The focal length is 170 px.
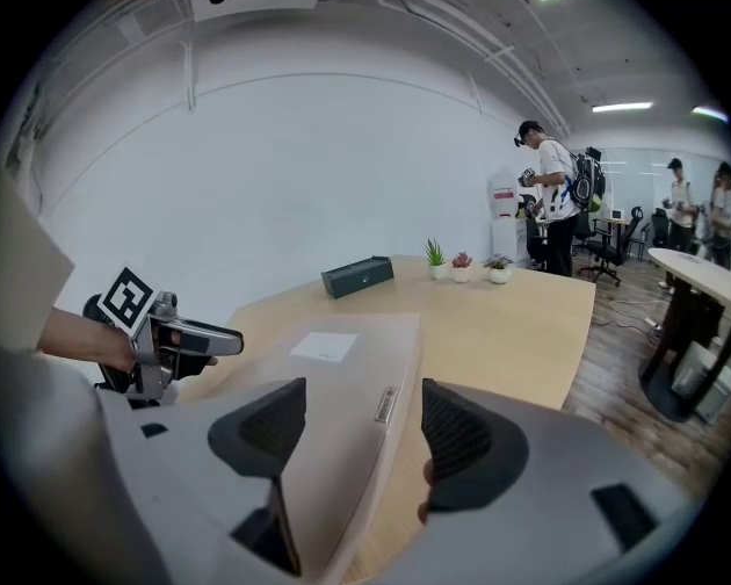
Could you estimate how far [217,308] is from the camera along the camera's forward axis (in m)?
0.80

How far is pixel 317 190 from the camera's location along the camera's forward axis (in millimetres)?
875

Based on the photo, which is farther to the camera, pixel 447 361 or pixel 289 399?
pixel 447 361

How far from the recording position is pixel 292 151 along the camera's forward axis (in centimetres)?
76.6

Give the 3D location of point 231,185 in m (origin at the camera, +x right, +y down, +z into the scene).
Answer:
(-0.694, -0.558, 0.692)

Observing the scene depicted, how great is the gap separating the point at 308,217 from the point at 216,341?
87.3 cm

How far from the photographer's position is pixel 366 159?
93.1 centimetres

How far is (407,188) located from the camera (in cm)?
108.2

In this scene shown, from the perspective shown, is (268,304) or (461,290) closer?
(461,290)

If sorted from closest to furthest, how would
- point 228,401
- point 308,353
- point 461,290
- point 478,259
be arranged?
point 228,401 < point 308,353 < point 461,290 < point 478,259

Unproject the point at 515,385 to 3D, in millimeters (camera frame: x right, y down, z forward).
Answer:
(179, 111, 155)

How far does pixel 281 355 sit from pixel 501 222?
6.696 ft

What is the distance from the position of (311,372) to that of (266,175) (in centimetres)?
101.4

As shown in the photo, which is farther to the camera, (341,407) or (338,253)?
(338,253)

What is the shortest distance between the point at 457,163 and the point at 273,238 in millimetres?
1564

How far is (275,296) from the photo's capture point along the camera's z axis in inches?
32.89

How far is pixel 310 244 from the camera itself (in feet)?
3.05

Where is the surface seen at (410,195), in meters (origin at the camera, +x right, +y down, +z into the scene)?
(0.308, -0.671, 1.101)

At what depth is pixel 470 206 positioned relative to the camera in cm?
135.2

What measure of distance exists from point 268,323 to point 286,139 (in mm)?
972

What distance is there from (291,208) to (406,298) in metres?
0.79

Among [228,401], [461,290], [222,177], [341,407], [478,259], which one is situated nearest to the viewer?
[228,401]

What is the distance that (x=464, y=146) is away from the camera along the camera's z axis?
119.4 cm
